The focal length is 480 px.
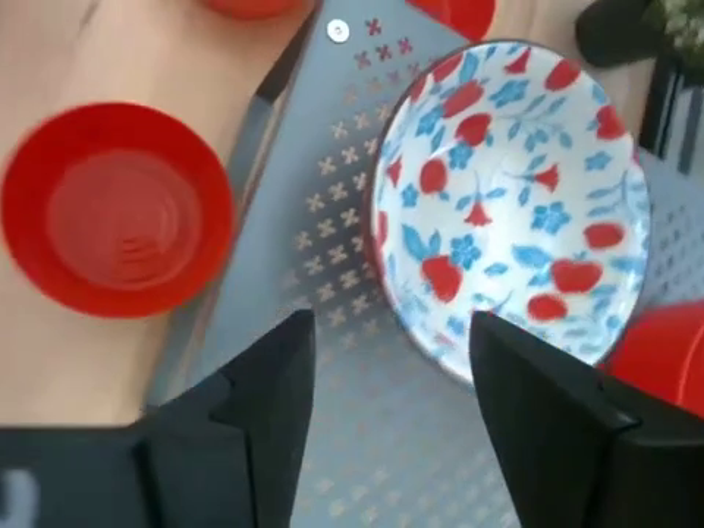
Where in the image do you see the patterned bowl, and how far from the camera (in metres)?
(508, 198), 0.210 metres

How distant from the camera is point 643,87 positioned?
49.1 centimetres

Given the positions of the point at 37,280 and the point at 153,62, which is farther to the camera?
the point at 153,62

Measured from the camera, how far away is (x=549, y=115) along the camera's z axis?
0.187 meters

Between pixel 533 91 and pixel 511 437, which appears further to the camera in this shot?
pixel 533 91

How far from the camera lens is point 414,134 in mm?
180

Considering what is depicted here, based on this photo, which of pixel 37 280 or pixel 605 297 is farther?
pixel 37 280

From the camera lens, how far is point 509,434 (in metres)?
0.088

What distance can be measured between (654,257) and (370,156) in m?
0.180

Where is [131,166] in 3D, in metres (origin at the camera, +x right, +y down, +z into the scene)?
(-0.139, -0.062, 0.296)

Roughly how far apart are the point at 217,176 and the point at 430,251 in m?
0.151

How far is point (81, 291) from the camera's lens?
27.6 centimetres

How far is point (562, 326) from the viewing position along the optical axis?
7.30 inches

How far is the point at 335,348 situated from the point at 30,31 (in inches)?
10.66

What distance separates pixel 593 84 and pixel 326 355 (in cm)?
14.3

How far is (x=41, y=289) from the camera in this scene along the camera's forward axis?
250 millimetres

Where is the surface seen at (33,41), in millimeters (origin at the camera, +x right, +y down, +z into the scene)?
(-193, -134, 282)

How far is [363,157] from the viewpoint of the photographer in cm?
19.7
